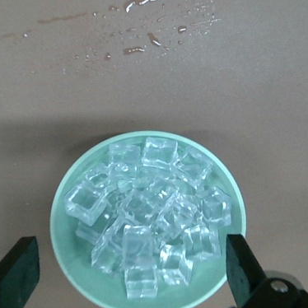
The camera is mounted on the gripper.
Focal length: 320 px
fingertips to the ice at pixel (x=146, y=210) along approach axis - 7.3cm.
